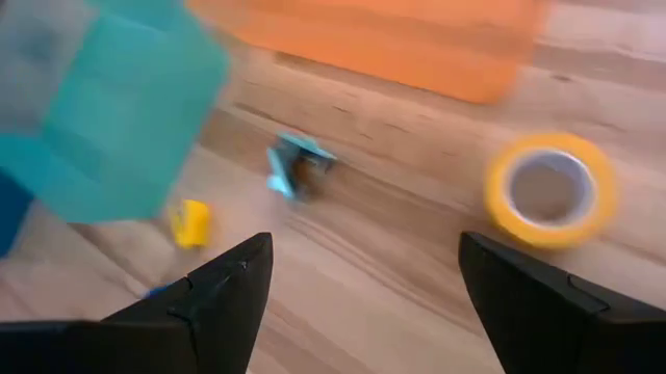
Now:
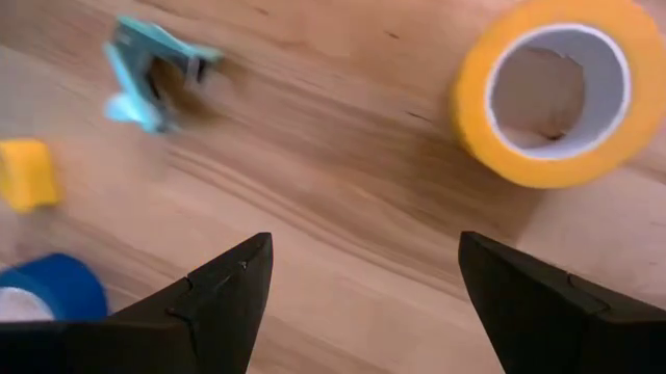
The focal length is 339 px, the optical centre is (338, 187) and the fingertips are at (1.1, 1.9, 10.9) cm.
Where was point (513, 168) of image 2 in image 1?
[525, 231]
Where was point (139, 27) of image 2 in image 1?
[291, 139]
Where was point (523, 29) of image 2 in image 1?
[527, 151]
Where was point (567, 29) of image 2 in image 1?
[556, 154]
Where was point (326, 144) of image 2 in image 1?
[398, 218]
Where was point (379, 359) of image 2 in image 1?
out of view
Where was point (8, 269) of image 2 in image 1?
[147, 291]
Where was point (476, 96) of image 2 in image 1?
[498, 186]
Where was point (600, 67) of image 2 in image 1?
[581, 177]
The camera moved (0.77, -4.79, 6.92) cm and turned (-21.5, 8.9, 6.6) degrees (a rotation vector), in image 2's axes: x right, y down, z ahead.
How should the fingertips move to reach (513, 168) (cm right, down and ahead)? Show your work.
In image 1: (525, 231)
Lens distortion: small
Corrected for the turn = (525, 231) rotated by (21.5, -8.9, -6.6) degrees = (462, 85)
Disparity in y = 85 - 168 = -83 px
Pixels from centre = 85 - 187 = -102 px
Depth = (focal length * move down - pixels from centre * move ahead) / disparity = (339 * (-4.79) - (-102) * 6.92) / (-83) = (-1623.81 - (-705.84)) / (-83) = -917.97 / (-83) = 11.1 cm
Right of the camera = (x - centre x) * depth / focal length = (513 - 338) * 11.1 / 339 = 5.7 cm
Down from the camera = (y - centre y) * depth / focal length = (168 - 187) * 11.1 / 339 = -0.6 cm
From the fingertips = (right, down, depth) - fingertips = (5.7, -0.6, 11.1) - (1.1, 1.9, 10.9) = (4.6, -2.5, 0.2) cm
Between the fingers? no
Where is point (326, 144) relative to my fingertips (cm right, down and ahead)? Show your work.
In image 1: (398, 218)
Lens distortion: small
Corrected for the turn = (398, 218) rotated by (21.5, -8.9, -6.6) degrees = (341, 84)
Disparity in y = 84 - 144 = -60 px
Pixels from centre = 84 - 187 = -103 px
Depth = (focal length * move down - pixels from centre * move ahead) / disparity = (339 * (-4.79) - (-103) * 6.92) / (-60) = (-1623.81 - (-712.76)) / (-60) = -911.05 / (-60) = 15.2 cm
Right of the camera = (x - centre x) * depth / focal length = (326 - 338) * 15.2 / 339 = -0.5 cm
Down from the camera = (y - centre y) * depth / focal length = (144 - 187) * 15.2 / 339 = -1.9 cm
From the fingertips = (right, down, depth) - fingertips = (-0.5, -1.9, 15.2) - (1.1, 1.9, 10.9) = (-1.6, -3.8, 4.3) cm
Between the fingers? no
